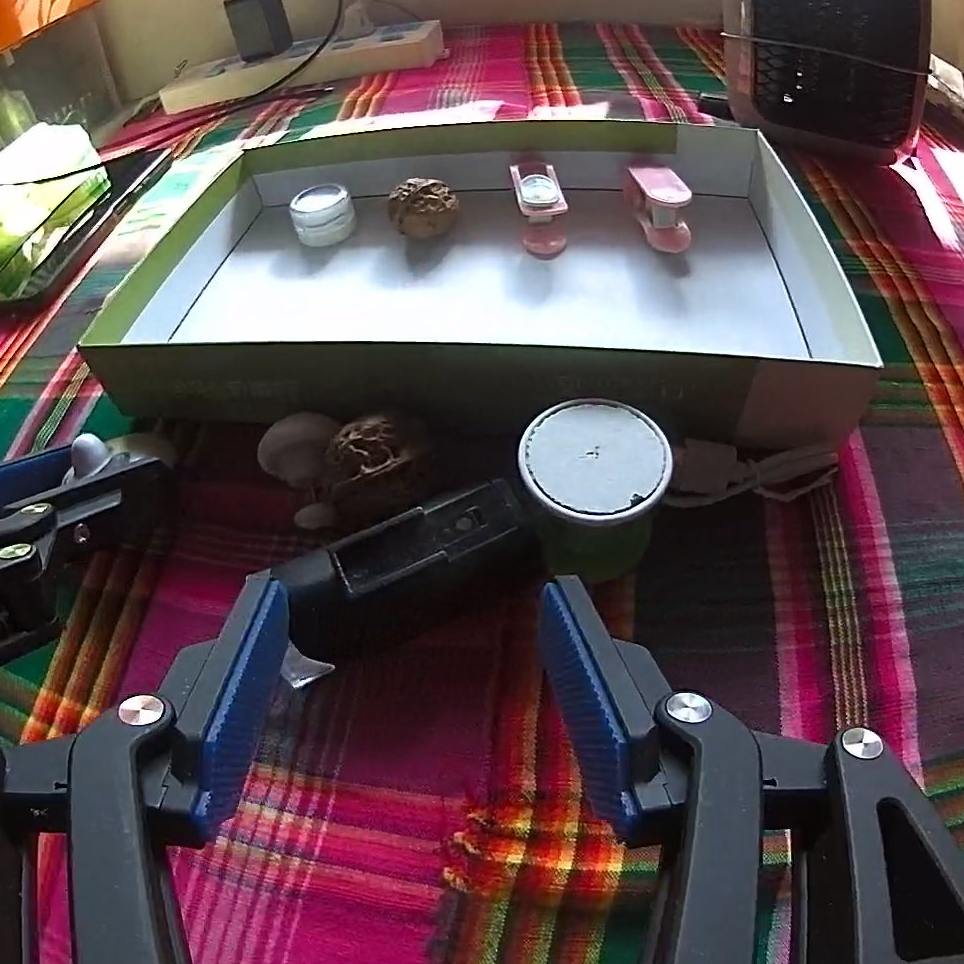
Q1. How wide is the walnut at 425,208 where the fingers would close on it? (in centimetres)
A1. 2.7

